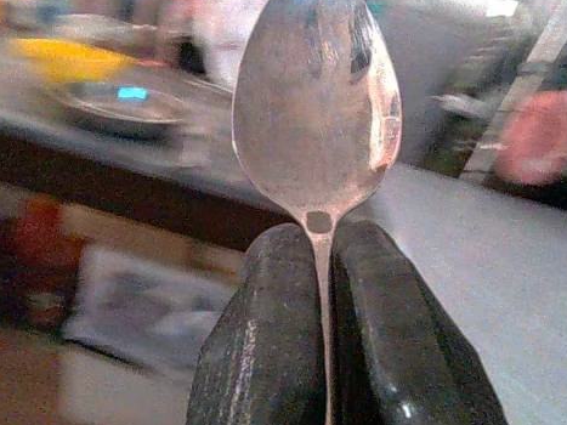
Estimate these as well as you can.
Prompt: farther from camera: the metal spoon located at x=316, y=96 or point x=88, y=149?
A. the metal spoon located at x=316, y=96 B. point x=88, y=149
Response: B.

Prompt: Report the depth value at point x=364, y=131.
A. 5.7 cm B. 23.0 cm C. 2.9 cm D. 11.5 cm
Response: D.

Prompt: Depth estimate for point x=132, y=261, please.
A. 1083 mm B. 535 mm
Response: A.

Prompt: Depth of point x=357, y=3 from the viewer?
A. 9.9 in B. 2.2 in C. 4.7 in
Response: C.

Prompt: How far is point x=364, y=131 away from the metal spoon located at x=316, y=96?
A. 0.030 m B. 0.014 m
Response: B.

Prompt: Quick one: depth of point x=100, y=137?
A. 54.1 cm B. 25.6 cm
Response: A.

